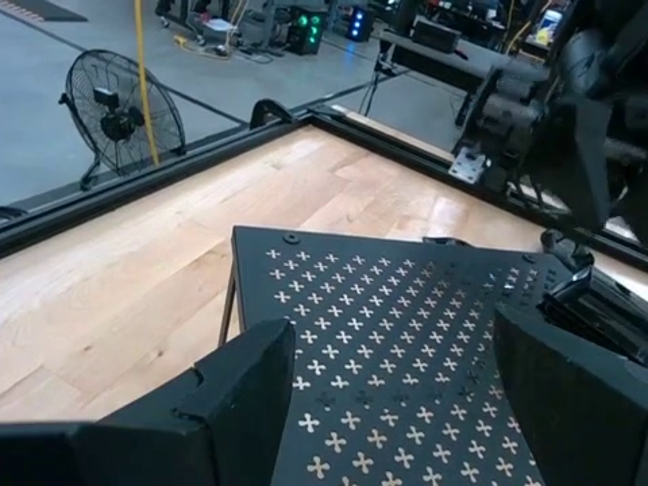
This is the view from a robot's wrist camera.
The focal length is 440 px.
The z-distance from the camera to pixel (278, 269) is 0.223 m.
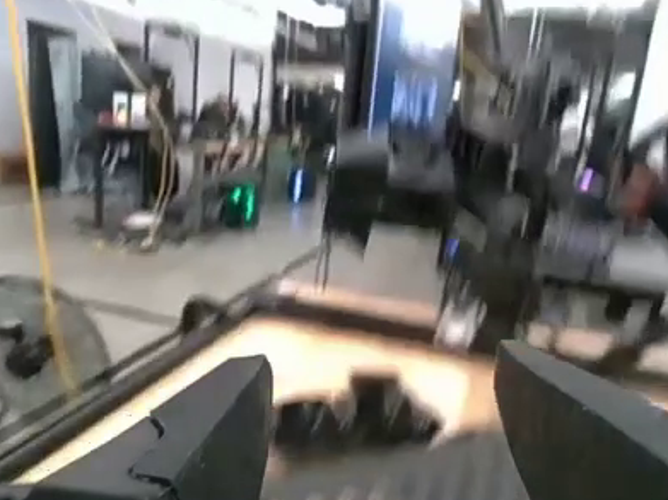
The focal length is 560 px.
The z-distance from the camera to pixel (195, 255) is 4.652 m.
